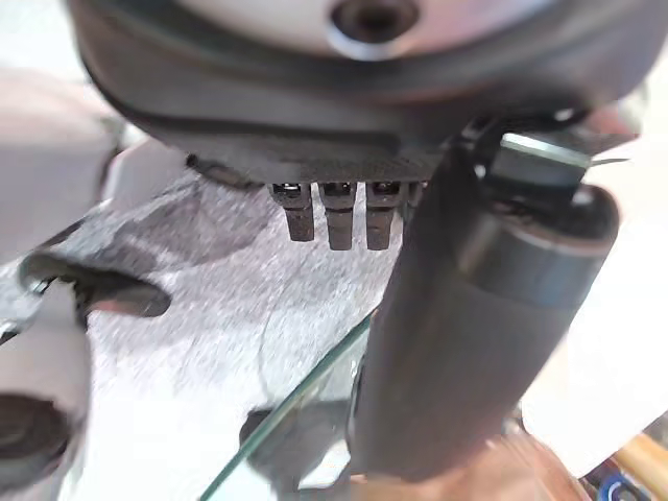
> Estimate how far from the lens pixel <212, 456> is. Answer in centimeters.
About 71.7 cm.
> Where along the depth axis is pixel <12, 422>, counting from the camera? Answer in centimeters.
About 21.9 cm.
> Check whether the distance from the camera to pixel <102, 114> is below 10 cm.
No.
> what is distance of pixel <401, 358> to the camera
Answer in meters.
About 0.072 m.
